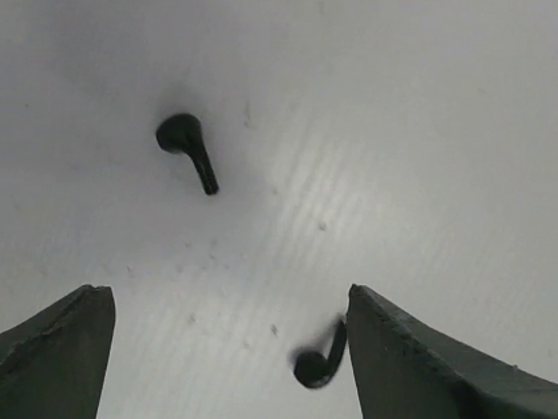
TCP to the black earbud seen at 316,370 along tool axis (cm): 1.5
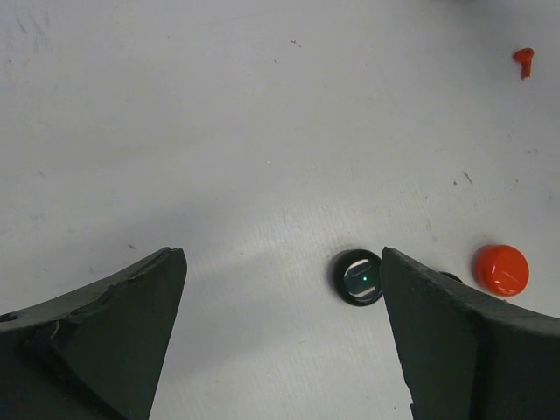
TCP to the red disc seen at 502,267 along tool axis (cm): 8.3
